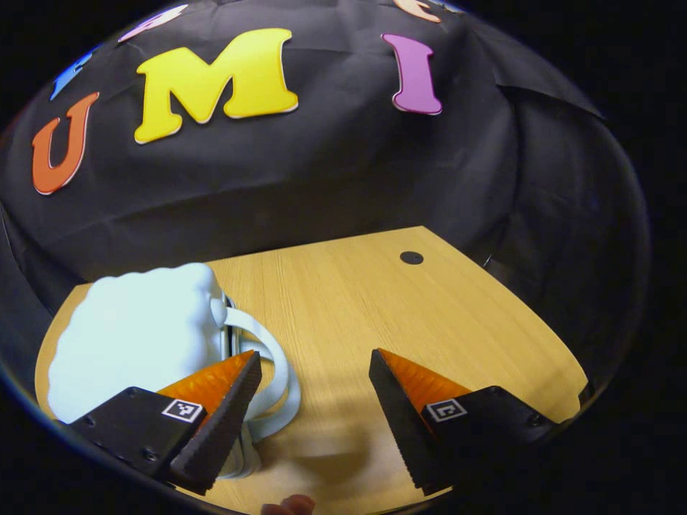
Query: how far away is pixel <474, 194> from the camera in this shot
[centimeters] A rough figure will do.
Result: Around 62 centimeters.
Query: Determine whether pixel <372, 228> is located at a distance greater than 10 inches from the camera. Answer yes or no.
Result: Yes.
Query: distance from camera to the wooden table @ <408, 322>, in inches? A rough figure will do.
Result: 13 inches from the camera.
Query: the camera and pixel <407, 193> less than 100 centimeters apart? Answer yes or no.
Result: Yes.
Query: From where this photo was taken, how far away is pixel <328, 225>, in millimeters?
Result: Pixel <328, 225> sits about 531 millimeters away.
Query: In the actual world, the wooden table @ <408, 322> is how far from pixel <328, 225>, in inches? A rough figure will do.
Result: They're about 12 inches apart.
